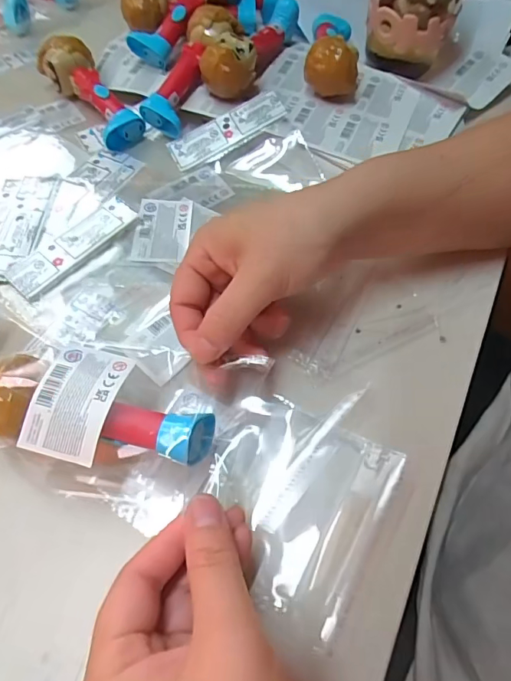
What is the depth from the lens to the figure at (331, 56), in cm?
42.7
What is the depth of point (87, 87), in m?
0.392
